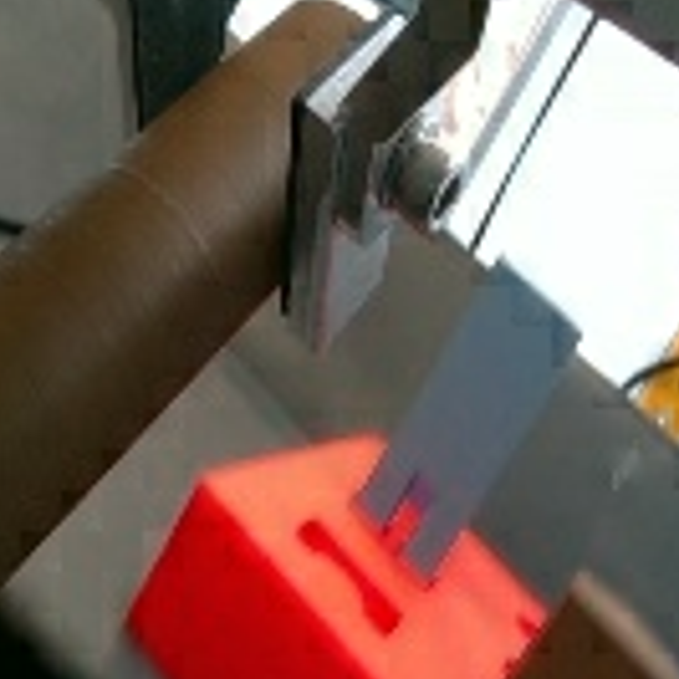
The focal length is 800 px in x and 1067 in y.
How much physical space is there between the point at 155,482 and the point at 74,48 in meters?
0.277

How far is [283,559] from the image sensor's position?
0.842 feet

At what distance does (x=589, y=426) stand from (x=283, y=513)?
12.06 inches

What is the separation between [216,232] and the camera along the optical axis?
120mm

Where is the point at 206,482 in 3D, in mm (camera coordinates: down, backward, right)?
(35, -259, -44)

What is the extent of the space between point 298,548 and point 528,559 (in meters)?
0.289

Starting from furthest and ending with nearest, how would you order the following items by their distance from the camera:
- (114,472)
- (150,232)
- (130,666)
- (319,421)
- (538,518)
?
(319,421) → (538,518) → (114,472) → (130,666) → (150,232)

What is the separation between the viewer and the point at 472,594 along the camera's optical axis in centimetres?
38.0

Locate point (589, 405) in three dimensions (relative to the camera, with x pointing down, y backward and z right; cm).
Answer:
(3.2, -53.8, 15.7)

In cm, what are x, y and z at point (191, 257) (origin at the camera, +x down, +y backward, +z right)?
(-0.9, -11.7, -2.2)

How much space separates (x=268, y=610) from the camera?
9.83 inches

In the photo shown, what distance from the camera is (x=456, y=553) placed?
41.7cm

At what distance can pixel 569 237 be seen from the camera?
1.389 m

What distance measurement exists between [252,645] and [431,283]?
347 mm

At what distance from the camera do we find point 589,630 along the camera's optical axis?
0.252 m

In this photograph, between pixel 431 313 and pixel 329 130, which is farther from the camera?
pixel 431 313

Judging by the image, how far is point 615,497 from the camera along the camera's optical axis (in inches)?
20.64

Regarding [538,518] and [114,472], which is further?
[538,518]

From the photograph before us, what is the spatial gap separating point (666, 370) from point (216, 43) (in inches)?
19.55

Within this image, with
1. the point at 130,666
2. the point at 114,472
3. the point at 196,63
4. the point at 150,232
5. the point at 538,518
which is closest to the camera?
the point at 150,232

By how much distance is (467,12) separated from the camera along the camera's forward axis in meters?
0.114

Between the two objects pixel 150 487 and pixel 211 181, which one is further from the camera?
pixel 150 487
